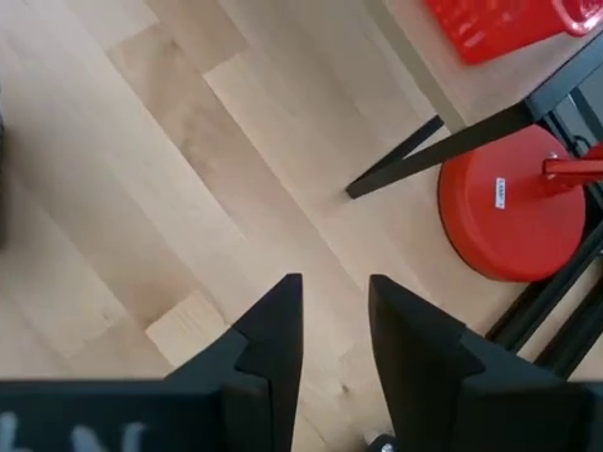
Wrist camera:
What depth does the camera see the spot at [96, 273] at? Maybe 26.8 cm.
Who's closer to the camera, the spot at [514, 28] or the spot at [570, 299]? It's the spot at [514, 28].
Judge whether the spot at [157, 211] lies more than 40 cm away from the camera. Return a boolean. false
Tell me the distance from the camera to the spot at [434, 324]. Roughly 7.6 cm.
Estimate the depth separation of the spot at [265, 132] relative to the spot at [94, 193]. 4.1 cm, approximately.
